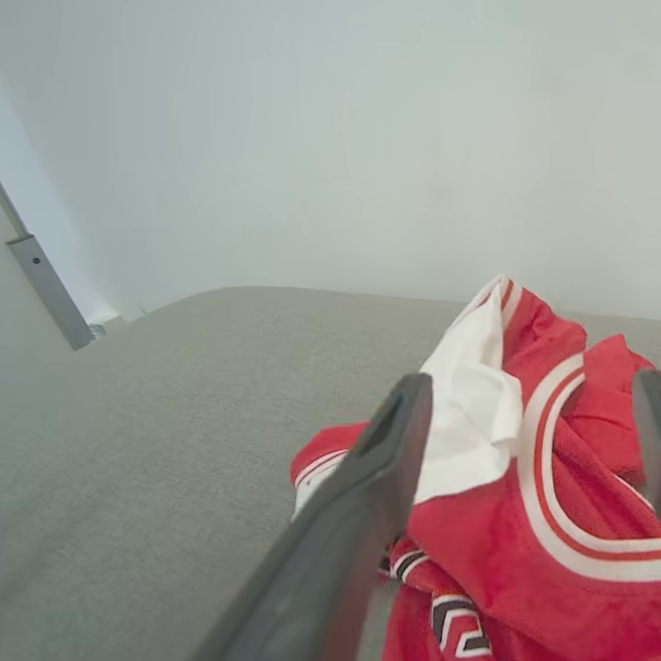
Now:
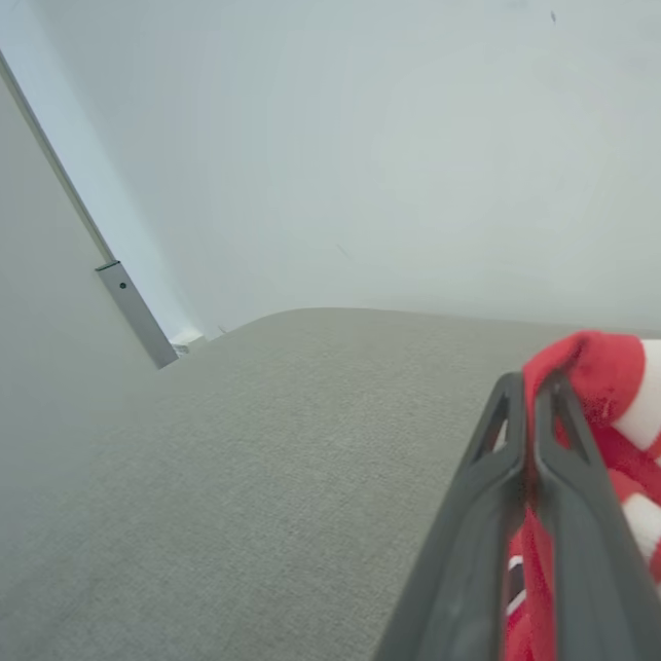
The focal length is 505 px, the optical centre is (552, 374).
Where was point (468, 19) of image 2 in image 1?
[406, 27]
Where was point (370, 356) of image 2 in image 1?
[314, 327]
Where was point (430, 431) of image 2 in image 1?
[373, 386]
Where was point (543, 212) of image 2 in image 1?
[473, 205]
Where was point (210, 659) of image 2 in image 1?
[193, 557]
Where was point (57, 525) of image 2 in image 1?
[21, 471]
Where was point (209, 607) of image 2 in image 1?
[186, 521]
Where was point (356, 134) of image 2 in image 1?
[295, 122]
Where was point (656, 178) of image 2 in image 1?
[571, 181]
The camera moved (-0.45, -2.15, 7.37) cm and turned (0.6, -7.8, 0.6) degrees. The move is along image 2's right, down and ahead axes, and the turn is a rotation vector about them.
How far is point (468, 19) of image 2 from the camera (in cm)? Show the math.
Same point in image 1: (406, 27)
Lens distortion: small
With the camera's turn undone = (406, 27) rotated by (-0.6, 7.8, -0.6) degrees = (475, 46)
Shift in y = 46 - 19 = 27 px
Pixels from centre = 46 - 374 = -328 px
Depth = (focal length · move down - pixels from centre · move ahead) / shift = (505 · (-2.15) - (-328) · 7.37) / 27 = (-1085.75 - (-2417.36)) / 27 = 1331.61 / 27 = 49.3 cm
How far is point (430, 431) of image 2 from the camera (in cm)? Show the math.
Same point in image 1: (373, 386)
Lens distortion: small
With the camera's turn undone = (373, 386) rotated by (-0.6, 7.8, -0.6) degrees = (447, 392)
Shift in y = 392 - 431 = -39 px
Pixels from centre = 392 - 374 = 18 px
Depth = (focal length · move down - pixels from centre · move ahead) / shift = (505 · (-2.15) - 18 · 7.37) / (-39) = (-1085.75 - 132.66) / (-39) = -1218.41 / (-39) = 31.2 cm
